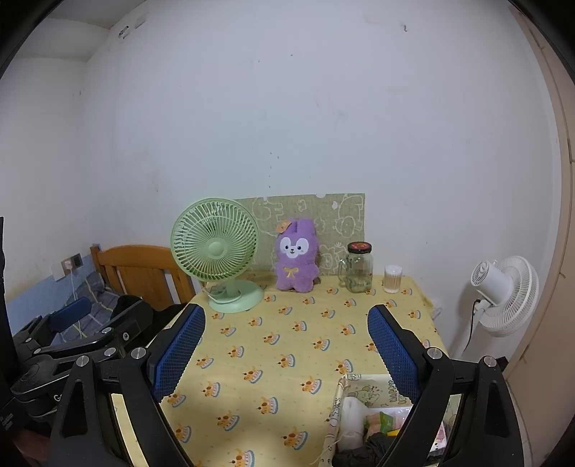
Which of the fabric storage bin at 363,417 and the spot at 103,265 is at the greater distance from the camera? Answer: The spot at 103,265
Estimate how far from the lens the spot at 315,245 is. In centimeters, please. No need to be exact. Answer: 67cm
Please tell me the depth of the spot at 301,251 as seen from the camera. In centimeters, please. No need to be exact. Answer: 66cm
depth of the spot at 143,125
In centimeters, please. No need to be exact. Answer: 71cm
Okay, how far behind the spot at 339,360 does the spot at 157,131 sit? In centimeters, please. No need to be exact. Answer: 31cm
